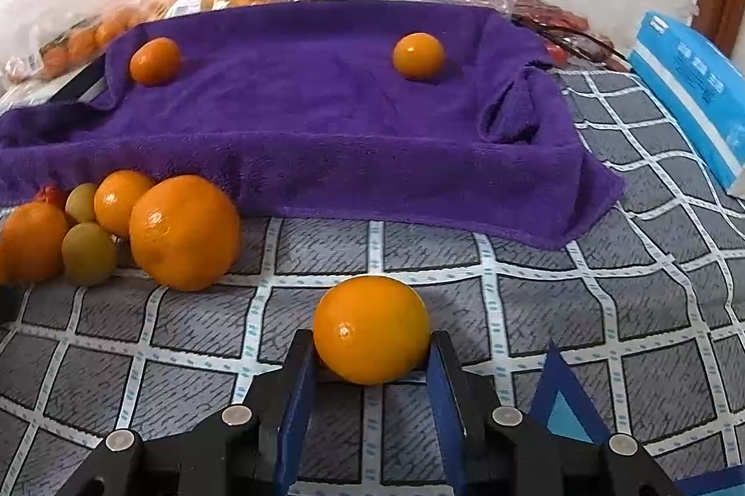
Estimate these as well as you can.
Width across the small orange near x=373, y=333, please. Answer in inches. 1.3 in or so.
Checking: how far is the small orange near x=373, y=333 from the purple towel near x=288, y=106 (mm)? 165 mm or so.
